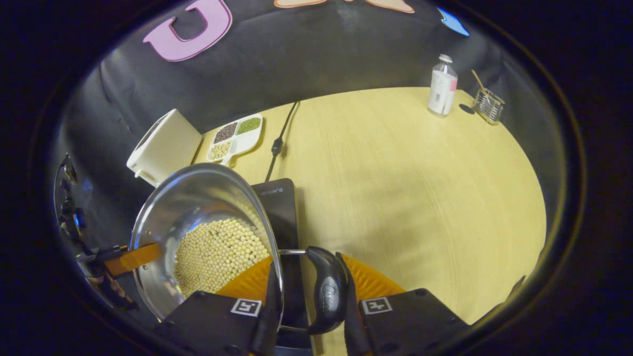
| depth of point x=267, y=124 | 43.0 centimeters |
| viewer distance to point x=290, y=281 | 15.1 centimeters |
| measured depth of point x=406, y=211 | 23.1 centimeters |
| farther target (point x=228, y=260, point x=439, y=171) | point x=439, y=171 |
| point x=400, y=225 depth from viewpoint | 22.1 centimeters |
